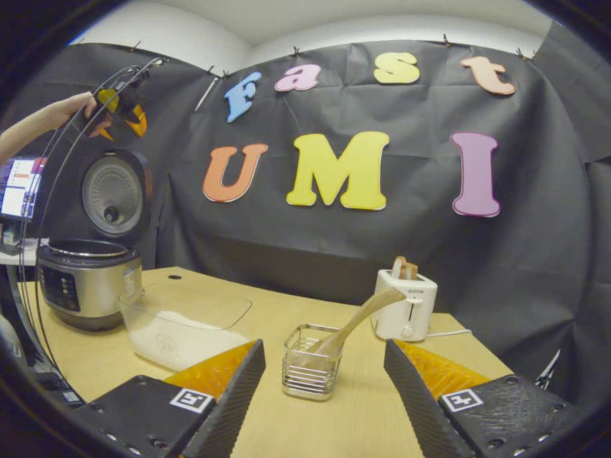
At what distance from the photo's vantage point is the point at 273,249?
0.896m

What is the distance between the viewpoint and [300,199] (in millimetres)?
873

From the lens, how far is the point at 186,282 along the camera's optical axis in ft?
2.709

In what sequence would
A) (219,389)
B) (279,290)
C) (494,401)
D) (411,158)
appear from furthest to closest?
(279,290) → (411,158) → (219,389) → (494,401)

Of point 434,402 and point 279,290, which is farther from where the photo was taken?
point 279,290

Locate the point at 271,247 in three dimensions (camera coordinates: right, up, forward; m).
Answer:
(-0.128, -0.077, 0.903)

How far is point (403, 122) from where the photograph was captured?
735 mm

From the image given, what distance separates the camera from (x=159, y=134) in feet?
3.493

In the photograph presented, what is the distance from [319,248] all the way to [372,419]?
63.6cm

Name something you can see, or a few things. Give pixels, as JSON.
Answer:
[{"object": "wooden spoon", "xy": [357, 322]}, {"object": "toaster", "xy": [403, 305]}, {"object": "rice cooker", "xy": [87, 278]}, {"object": "tabletop", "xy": [324, 440]}, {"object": "wire chopstick holder", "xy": [305, 358]}]

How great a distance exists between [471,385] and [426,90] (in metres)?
1.006

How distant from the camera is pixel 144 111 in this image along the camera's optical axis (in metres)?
0.986

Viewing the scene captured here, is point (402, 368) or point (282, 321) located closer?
point (402, 368)

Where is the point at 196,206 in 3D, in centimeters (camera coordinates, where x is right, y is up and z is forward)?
(-53.6, 14.0, 112.1)

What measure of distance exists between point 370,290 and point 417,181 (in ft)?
1.387

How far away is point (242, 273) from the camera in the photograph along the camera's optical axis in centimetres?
96.1

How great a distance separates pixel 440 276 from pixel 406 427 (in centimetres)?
55.8

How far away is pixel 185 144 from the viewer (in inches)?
49.20
